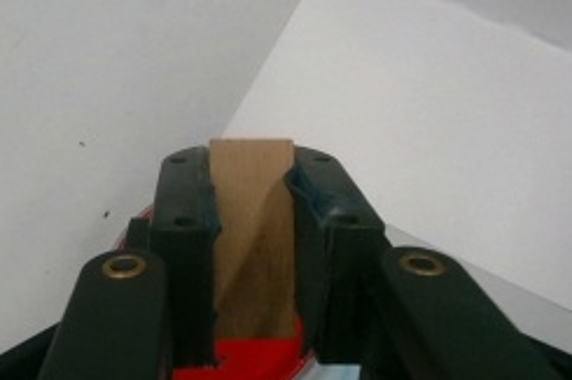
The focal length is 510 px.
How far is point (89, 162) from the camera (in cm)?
20.3
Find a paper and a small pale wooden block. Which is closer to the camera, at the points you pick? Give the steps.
Paper: at (479, 124), depth ≈ 20.2 cm
Small pale wooden block: at (248, 162), depth ≈ 10.1 cm
Depths: 10.1 < 20.2
Closer: small pale wooden block
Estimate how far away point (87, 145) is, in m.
0.205
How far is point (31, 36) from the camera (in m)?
0.221
